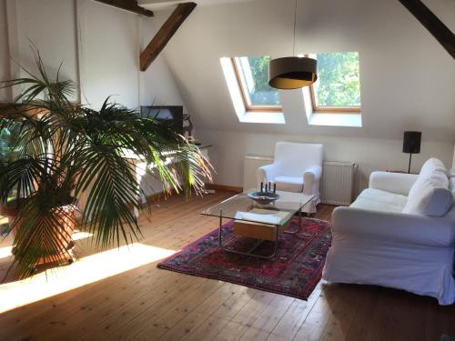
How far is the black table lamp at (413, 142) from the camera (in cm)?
480.1
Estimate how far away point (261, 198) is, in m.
4.035
